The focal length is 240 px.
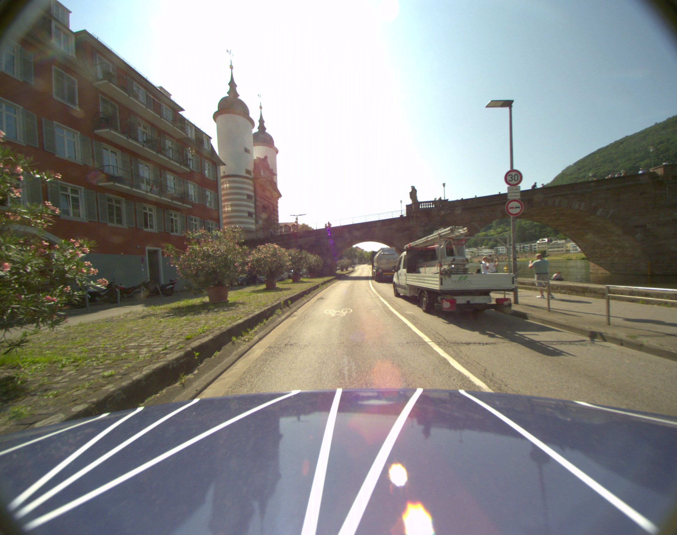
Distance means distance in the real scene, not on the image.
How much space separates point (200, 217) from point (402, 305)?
25638 mm

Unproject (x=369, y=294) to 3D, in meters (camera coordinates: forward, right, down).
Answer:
(15.12, 1.92, 1.52)

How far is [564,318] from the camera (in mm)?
6732

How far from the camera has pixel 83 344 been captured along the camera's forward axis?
4.48 m

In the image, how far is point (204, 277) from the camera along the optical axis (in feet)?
26.6

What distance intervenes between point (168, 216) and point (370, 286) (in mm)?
19918

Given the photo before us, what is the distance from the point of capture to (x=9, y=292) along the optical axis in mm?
2299

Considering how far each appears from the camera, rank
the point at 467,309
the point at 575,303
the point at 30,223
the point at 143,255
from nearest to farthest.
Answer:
the point at 30,223, the point at 467,309, the point at 575,303, the point at 143,255

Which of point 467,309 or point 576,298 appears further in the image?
point 576,298

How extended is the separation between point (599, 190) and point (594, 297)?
31947 millimetres

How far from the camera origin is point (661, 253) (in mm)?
27816

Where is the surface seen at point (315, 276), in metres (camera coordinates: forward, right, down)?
(28.64, -2.98, 0.78)

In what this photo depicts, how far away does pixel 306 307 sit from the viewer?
1044cm

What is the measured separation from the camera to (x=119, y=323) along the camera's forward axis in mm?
6459

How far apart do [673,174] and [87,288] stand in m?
48.8

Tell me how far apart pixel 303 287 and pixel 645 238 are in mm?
41220

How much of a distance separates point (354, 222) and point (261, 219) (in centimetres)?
1432

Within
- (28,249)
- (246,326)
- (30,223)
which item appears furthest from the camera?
(246,326)

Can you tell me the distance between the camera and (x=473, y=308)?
6.37 meters

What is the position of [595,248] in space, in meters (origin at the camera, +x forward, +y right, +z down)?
(34.09, 36.71, -3.09)

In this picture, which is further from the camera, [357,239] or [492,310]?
[357,239]

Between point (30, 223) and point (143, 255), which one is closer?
point (30, 223)

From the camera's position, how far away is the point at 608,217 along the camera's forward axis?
94.7ft
